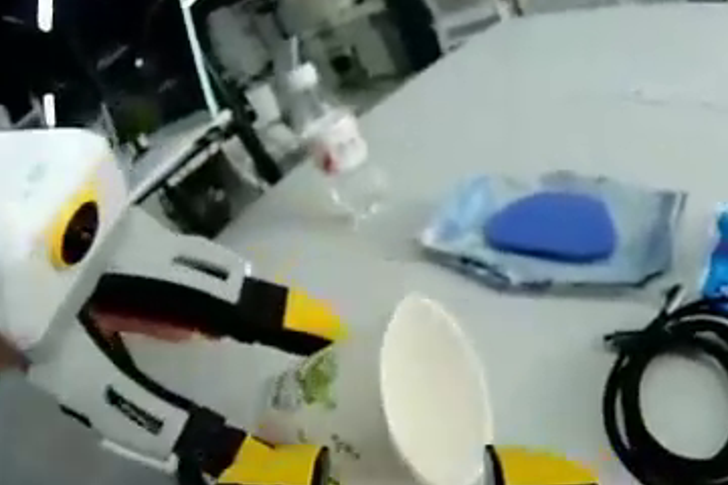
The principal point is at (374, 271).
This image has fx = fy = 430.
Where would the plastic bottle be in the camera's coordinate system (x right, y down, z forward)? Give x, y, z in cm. (-6.6, -12.8, 40.5)
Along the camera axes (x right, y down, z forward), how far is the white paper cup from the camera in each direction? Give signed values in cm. (0.1, 4.4, 13.0)
